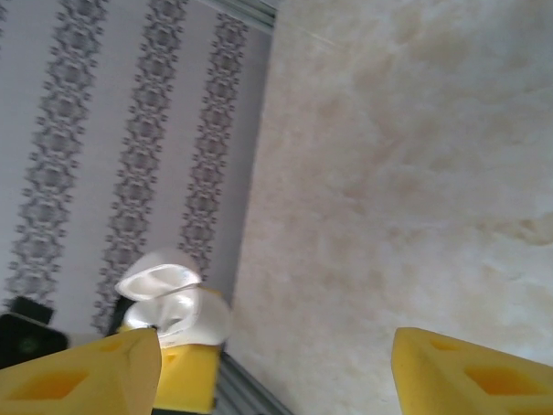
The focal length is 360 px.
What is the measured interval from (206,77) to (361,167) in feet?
1.426

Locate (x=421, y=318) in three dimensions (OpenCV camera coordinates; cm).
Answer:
(14.1, 10.8, 34.8)

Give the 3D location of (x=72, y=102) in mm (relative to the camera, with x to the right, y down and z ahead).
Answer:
(-351, -180, 612)

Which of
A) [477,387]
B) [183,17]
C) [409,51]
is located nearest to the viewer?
[477,387]

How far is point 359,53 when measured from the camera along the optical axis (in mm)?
490

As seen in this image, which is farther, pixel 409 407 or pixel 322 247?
pixel 322 247

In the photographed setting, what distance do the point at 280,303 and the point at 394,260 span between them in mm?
230

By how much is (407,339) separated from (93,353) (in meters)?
0.070

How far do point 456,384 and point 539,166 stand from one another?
0.941ft

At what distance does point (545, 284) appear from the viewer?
0.871 feet

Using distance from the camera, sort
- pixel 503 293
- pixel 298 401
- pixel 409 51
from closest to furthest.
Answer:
pixel 503 293 → pixel 409 51 → pixel 298 401

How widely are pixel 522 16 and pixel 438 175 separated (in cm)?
15.1

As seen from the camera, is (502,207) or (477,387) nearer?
(477,387)

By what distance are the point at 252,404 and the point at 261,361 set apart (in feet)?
0.241

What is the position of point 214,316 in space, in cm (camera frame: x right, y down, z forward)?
(-2.7, 4.8, 15.6)

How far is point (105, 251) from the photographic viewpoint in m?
0.644

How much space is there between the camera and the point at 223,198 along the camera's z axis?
2.487 ft

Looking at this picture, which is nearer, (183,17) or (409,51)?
(409,51)

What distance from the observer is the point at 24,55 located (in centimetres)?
57.5

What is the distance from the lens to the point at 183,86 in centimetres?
71.1

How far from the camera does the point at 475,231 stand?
1.037 ft

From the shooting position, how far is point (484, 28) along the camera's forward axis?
0.339 meters

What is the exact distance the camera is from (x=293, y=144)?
600mm
